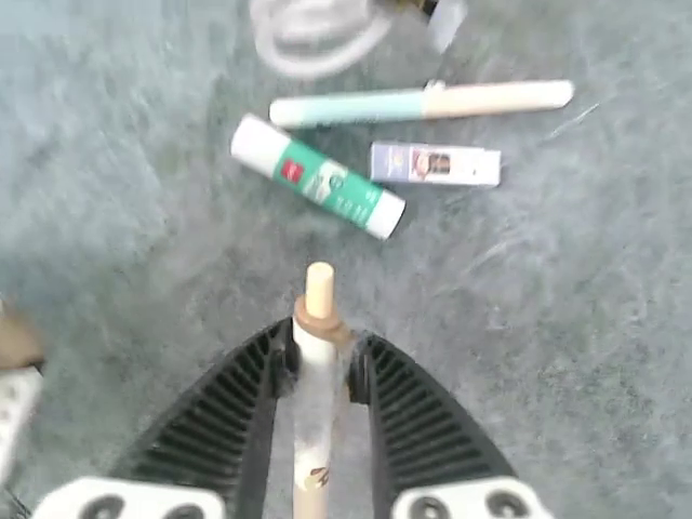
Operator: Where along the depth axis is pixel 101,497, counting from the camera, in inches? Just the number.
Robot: 2.8
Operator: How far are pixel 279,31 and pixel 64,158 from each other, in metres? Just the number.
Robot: 0.118
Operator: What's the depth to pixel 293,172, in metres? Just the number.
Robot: 0.218
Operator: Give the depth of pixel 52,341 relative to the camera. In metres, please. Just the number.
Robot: 0.232
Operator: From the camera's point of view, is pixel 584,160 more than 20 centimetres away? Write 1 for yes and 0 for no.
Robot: 1
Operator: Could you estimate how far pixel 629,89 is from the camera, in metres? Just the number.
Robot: 0.242
